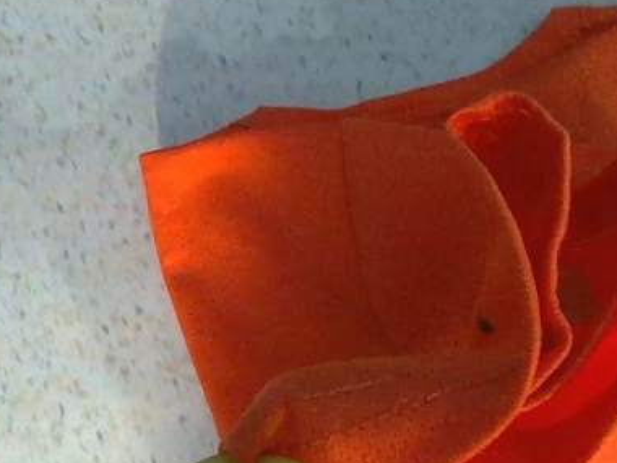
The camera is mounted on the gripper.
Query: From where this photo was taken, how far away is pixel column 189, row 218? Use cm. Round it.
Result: around 26 centimeters
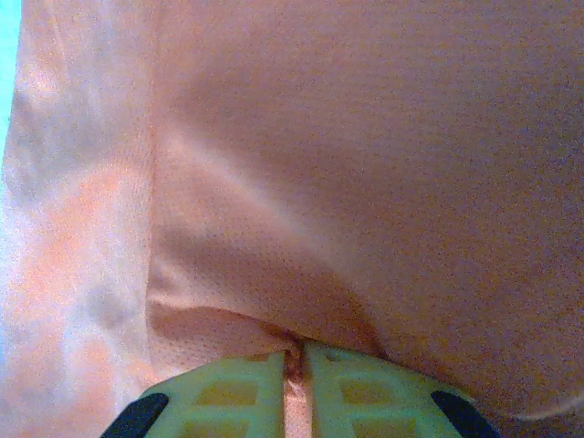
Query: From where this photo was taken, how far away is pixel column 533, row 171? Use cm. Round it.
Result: around 6 centimeters
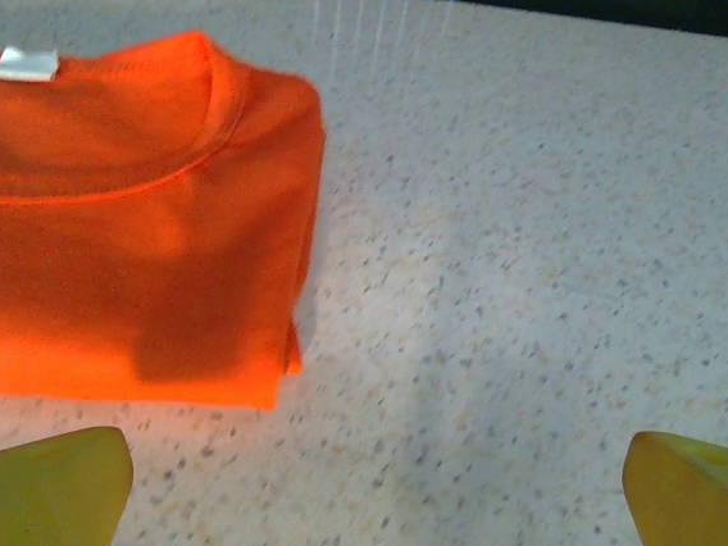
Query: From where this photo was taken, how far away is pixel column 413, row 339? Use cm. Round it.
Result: around 19 centimeters
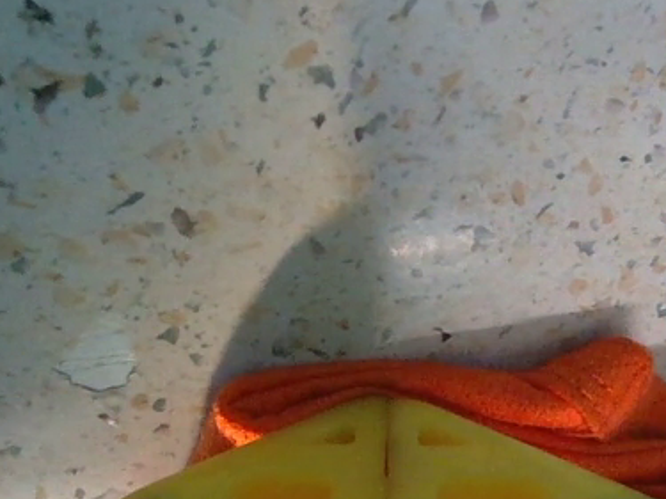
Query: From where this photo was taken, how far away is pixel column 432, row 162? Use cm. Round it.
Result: around 8 centimeters
